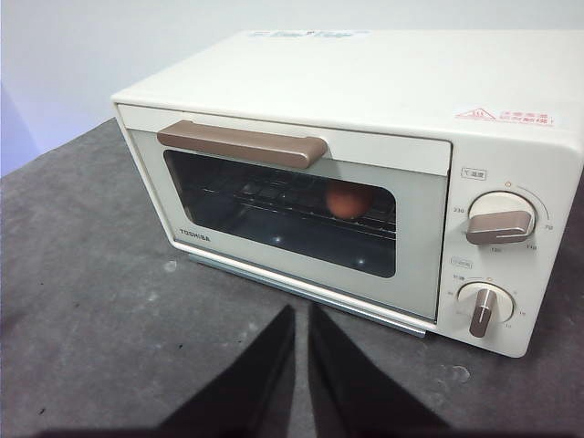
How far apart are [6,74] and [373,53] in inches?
47.33

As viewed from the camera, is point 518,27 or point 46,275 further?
point 518,27

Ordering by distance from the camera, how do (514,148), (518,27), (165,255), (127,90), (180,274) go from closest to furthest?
(514,148), (127,90), (180,274), (165,255), (518,27)

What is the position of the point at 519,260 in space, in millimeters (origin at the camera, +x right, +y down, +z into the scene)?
(137, 27, 257)

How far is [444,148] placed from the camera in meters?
0.239

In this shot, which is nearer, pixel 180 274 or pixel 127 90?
pixel 127 90

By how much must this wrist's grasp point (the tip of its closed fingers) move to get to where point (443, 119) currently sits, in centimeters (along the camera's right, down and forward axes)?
(8.4, -8.7, 12.1)

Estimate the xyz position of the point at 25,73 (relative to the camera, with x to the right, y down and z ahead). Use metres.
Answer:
(-0.734, -0.387, 1.103)

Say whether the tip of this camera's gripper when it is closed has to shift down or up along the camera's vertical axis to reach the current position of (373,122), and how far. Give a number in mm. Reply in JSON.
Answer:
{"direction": "up", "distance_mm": 89}

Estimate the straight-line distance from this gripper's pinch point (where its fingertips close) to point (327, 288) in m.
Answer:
0.260

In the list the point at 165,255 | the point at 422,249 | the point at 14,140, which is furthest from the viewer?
the point at 14,140

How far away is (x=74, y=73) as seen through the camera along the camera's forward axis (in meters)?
1.015

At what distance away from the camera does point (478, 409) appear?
0.308 m

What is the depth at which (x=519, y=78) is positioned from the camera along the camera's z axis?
0.910 feet

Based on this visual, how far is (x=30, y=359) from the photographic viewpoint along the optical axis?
15.63 inches

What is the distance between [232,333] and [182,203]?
14.0 cm

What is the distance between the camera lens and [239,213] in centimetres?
50.5

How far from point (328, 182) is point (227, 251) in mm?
141

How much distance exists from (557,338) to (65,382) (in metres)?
0.431

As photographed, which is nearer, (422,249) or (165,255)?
(422,249)

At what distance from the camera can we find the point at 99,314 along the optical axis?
1.426ft

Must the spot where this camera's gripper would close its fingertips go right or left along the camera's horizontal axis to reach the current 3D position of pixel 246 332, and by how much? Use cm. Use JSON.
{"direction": "left", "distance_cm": 5.1}

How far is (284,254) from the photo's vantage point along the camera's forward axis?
0.381 meters

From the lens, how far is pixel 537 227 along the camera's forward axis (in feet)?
0.783

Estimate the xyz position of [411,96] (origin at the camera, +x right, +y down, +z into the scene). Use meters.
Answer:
(0.075, -0.082, 0.278)

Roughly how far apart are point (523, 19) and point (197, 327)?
0.570m

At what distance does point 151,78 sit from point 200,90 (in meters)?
0.076
